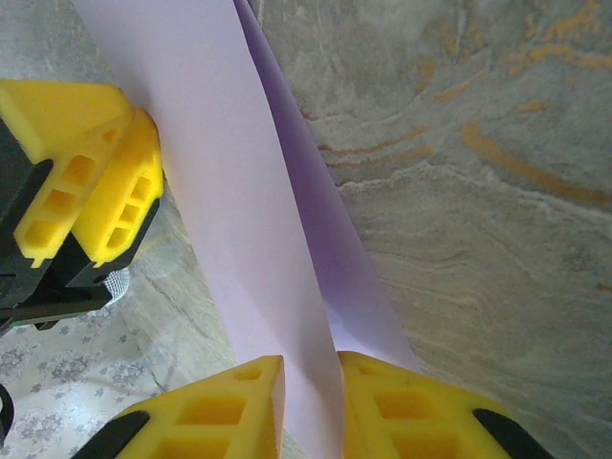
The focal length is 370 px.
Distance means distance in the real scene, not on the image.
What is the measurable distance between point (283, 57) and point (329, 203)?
0.03 metres

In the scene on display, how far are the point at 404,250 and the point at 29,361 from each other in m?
0.65

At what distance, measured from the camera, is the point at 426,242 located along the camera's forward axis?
0.07 meters

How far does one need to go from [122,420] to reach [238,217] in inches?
2.82

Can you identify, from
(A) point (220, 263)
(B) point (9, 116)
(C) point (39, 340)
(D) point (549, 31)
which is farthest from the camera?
(C) point (39, 340)

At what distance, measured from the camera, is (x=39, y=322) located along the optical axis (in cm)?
15.0

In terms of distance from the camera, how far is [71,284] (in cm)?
15.1

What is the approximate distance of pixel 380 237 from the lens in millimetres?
81

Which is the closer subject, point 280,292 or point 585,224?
point 585,224

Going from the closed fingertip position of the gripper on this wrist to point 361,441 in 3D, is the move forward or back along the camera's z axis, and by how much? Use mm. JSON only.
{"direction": "back", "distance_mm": 35}

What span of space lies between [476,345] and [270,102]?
0.229 ft

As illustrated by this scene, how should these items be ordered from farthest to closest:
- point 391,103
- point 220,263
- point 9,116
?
point 220,263 → point 9,116 → point 391,103

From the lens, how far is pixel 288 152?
9.2 cm

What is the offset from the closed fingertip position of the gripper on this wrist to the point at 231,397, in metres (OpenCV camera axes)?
(-0.015, -0.004, -0.023)

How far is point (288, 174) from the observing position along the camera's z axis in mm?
94

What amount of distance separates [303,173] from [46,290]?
4.88 inches

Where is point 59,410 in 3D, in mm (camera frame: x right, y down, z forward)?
(-371, 271, 553)

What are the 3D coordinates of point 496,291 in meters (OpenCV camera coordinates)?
(0.033, 0.011, 0.065)

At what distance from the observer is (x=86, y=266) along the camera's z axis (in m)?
0.15

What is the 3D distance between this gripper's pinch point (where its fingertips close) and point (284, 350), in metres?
0.04

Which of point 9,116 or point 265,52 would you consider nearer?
point 265,52

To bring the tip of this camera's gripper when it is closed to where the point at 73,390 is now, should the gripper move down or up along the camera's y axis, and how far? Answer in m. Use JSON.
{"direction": "down", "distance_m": 0.210}

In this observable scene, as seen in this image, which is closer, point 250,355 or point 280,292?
point 280,292

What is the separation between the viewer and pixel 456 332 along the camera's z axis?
7.6 cm

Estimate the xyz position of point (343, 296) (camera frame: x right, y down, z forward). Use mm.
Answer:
(10, 18, 100)

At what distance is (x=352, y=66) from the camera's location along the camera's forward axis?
6.8 cm

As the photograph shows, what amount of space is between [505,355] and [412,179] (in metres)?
0.04
